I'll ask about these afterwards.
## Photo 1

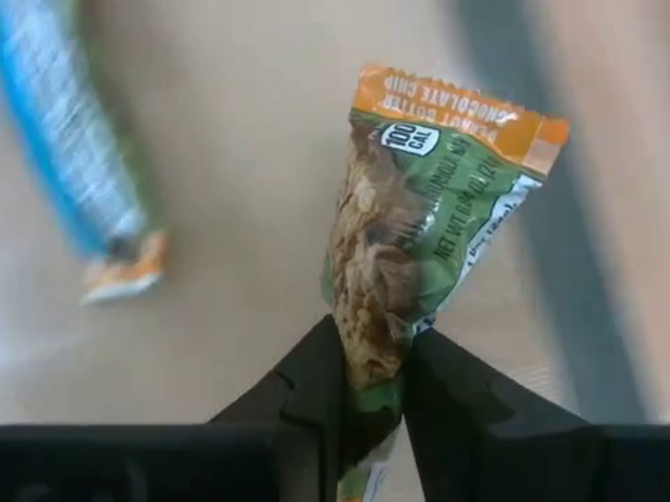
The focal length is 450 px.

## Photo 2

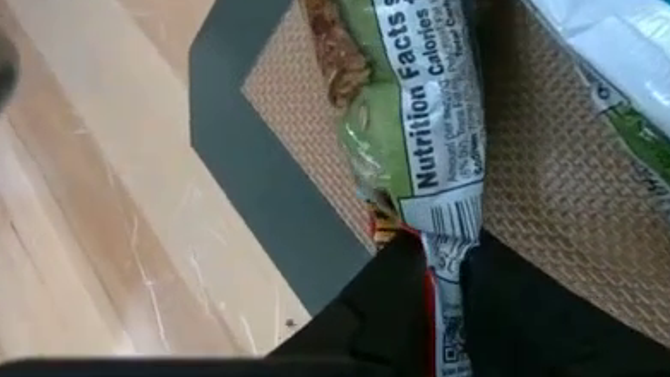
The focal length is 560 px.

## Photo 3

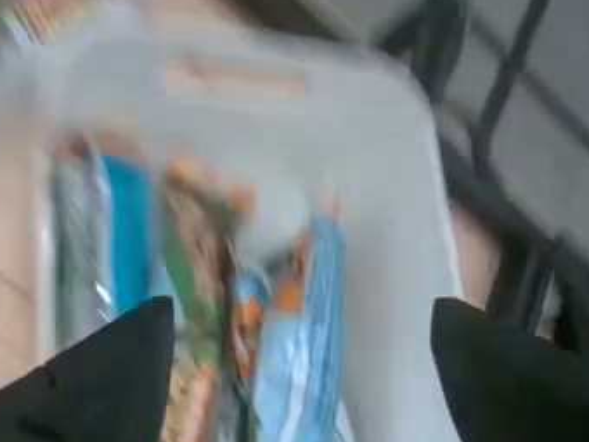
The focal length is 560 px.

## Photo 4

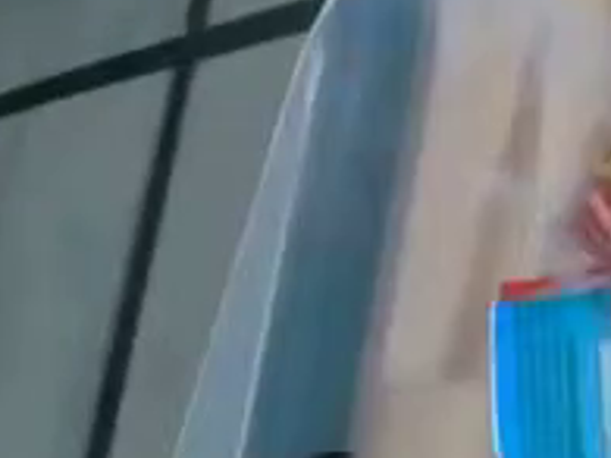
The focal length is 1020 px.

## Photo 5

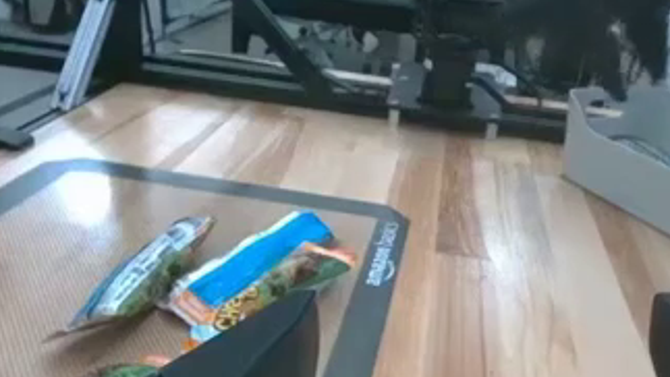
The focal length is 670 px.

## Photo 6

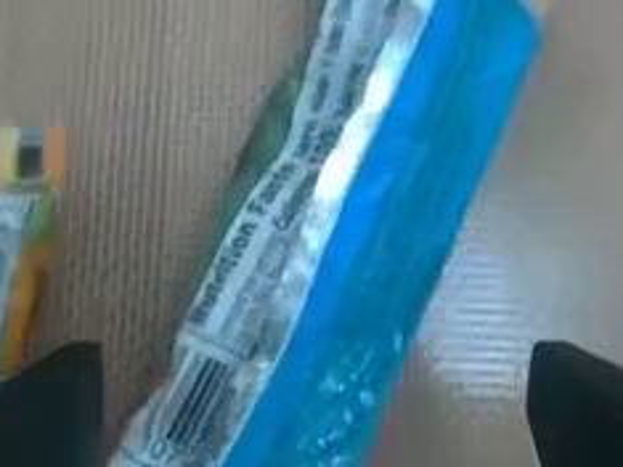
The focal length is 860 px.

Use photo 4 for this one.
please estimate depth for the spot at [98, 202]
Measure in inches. approximately 83.1 inches
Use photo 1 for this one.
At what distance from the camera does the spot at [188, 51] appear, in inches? approximately 5.7 inches
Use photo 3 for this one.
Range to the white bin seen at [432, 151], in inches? approximately 9.0 inches
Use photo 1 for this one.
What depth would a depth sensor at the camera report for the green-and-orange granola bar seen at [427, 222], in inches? approximately 3.4 inches
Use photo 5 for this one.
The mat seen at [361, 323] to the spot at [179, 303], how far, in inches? approximately 4.1 inches
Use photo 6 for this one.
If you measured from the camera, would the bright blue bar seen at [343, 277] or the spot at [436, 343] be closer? the bright blue bar seen at [343, 277]
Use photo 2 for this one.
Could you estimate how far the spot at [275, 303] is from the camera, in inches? approximately 5.4 inches
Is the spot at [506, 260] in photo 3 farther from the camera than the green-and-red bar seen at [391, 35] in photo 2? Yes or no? yes
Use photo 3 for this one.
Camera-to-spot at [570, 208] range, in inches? approximately 73.2 inches
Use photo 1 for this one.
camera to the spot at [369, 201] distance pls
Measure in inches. approximately 3.6 inches
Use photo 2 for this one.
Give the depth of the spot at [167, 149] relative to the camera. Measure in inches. approximately 6.3 inches
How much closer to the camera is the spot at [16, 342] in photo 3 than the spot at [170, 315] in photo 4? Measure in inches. 63.4 inches
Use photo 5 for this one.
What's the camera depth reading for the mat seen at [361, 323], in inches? approximately 15.6 inches
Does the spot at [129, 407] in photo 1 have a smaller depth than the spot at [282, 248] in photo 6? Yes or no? no
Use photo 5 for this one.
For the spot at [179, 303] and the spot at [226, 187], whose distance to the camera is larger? the spot at [226, 187]
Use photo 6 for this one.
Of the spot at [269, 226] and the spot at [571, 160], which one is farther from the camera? the spot at [571, 160]
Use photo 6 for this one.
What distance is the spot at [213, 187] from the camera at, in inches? approximately 5.9 inches
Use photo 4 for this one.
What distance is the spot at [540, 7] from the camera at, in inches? approximately 9.4 inches
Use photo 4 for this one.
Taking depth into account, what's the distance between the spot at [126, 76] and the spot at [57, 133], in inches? approximately 9.6 inches
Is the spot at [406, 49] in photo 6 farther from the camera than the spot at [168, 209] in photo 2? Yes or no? no
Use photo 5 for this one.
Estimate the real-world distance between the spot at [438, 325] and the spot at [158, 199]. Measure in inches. approximately 9.7 inches
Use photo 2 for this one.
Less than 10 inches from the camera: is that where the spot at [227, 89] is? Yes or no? yes
